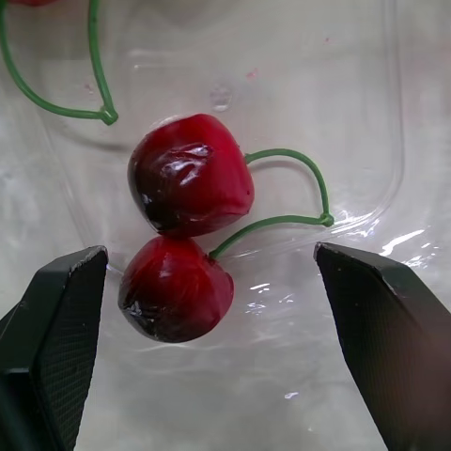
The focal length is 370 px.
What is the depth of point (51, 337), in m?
0.064
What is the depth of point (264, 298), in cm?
11.9
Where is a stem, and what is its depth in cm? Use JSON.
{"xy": [324, 220], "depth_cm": 11.3}
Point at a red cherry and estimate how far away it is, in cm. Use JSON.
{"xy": [176, 293], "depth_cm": 8.6}
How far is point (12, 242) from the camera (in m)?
0.119
